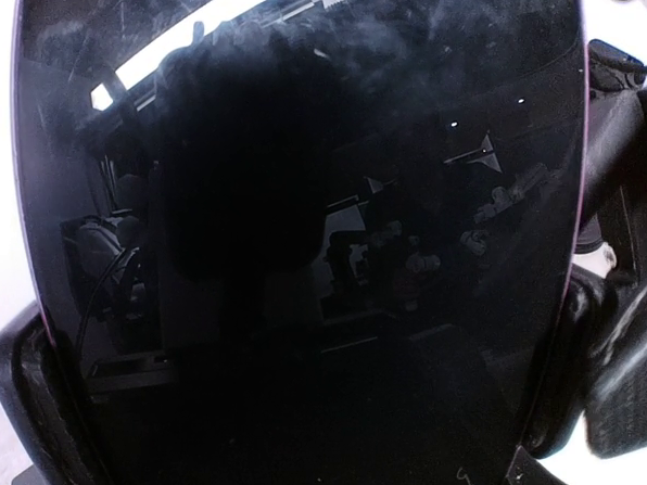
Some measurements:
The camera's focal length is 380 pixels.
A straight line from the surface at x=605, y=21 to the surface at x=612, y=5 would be 3 centimeters long.
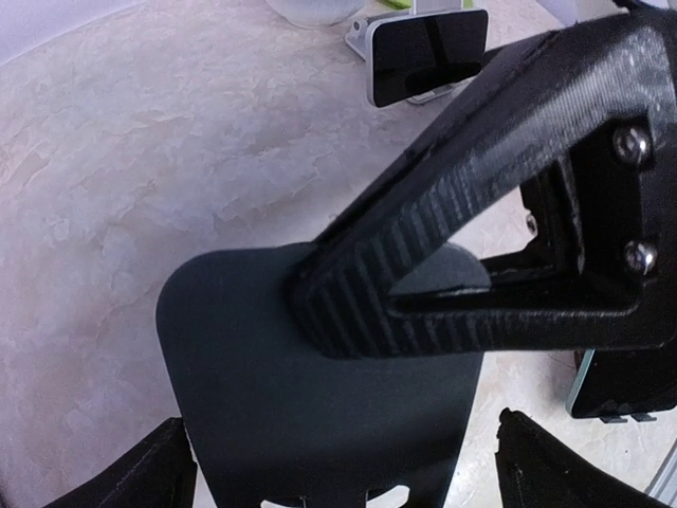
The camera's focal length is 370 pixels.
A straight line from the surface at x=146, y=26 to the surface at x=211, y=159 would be 21 centimeters long.
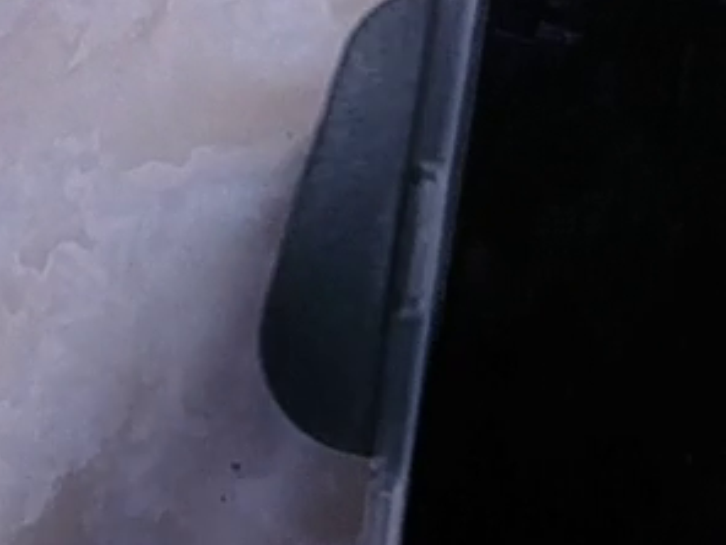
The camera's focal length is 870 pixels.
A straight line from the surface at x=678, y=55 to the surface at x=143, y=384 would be 14 centimeters long.
